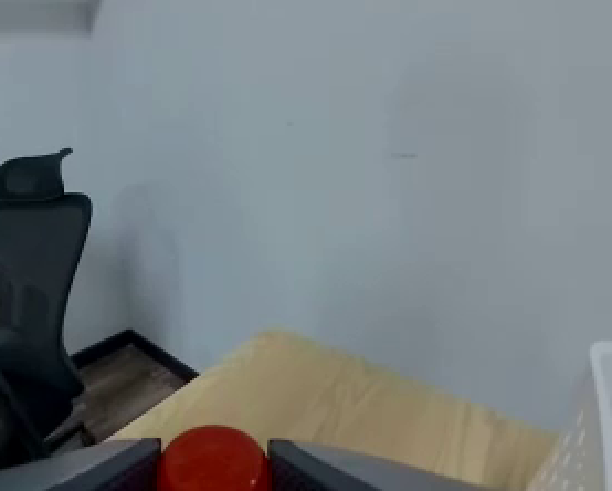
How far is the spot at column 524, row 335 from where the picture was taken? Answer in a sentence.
The camera is separated from the spot at column 524, row 335 by 64.6 cm.
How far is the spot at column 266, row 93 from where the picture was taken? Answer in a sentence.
The camera is separated from the spot at column 266, row 93 by 81.2 cm.
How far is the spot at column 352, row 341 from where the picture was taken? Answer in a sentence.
The camera is separated from the spot at column 352, row 341 by 87.1 cm.
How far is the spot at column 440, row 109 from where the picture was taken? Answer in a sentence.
The camera is separated from the spot at column 440, row 109 by 63.2 cm.
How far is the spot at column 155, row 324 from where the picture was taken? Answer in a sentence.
The camera is separated from the spot at column 155, row 324 by 137.8 cm.
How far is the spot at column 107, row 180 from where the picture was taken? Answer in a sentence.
The camera is separated from the spot at column 107, row 180 by 128.4 cm.
